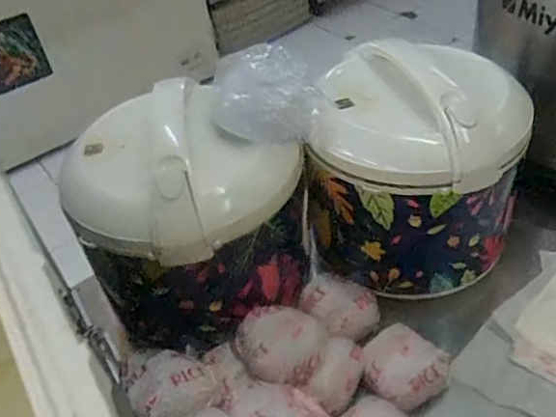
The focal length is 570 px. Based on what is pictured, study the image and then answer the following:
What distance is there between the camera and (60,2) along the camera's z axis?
6.982 ft

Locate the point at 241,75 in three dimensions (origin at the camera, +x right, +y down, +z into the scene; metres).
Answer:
(-0.035, -0.127, 0.547)

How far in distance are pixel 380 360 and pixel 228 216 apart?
0.714ft

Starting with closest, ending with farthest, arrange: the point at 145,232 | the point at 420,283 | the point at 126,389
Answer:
the point at 145,232, the point at 126,389, the point at 420,283

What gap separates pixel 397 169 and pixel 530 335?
25.4 centimetres

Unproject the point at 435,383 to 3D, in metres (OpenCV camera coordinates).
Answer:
(0.158, 0.176, 0.564)

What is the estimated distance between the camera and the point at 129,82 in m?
2.406

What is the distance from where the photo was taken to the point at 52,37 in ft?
7.090

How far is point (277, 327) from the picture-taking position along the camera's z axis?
576 millimetres

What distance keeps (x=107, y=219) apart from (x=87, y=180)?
0.179 ft

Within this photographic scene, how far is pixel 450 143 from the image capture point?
0.542m

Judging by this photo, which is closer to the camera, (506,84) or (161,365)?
(161,365)

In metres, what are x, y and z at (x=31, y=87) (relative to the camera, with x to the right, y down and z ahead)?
(-0.894, -0.440, 2.103)

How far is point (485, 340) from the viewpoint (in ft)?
2.050

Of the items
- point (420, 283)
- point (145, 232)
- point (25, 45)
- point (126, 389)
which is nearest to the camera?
point (145, 232)

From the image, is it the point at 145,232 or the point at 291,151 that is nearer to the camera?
the point at 145,232

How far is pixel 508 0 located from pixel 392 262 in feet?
1.200

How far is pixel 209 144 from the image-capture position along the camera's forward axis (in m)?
0.591

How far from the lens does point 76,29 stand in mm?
2207

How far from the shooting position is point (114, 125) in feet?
1.998

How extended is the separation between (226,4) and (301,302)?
2120 mm

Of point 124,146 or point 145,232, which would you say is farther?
point 124,146

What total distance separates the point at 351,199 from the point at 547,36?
31.6 centimetres
